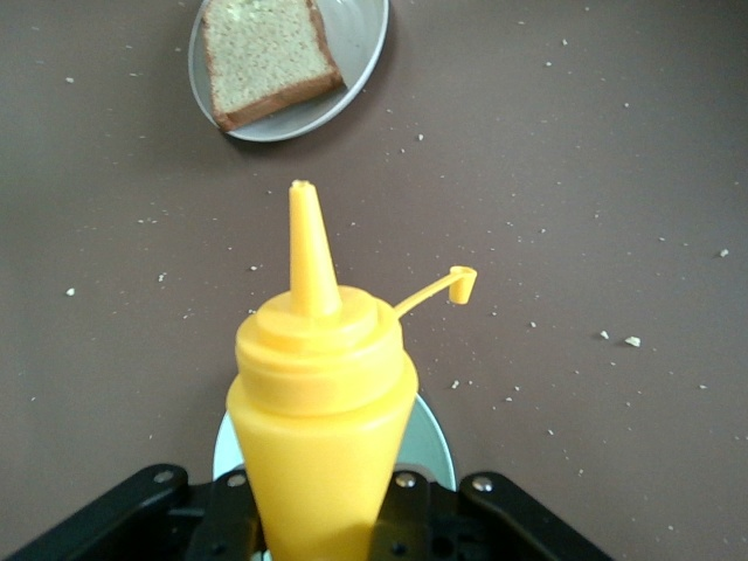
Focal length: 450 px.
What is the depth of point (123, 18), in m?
0.504
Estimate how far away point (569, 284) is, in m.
0.314
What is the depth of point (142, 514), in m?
0.096
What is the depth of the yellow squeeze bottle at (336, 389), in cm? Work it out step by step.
Physical size ≈ 4.1 cm
Edge pixels: (236, 350), (408, 417)
Apparent size = sqrt((408 - 236)^2 + (417 - 350)^2) = 185 px
Distance = focal length * physical size / apparent size = 450 * 4.1 / 185 = 10.0 cm
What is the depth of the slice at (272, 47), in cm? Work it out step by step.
Physical size ≈ 10.9 cm
Edge pixels: (208, 69), (324, 30)
Apparent size = sqrt((324 - 208)^2 + (69 - 30)^2) = 122 px
Distance = focal length * physical size / apparent size = 450 * 10.9 / 122 = 40.2 cm
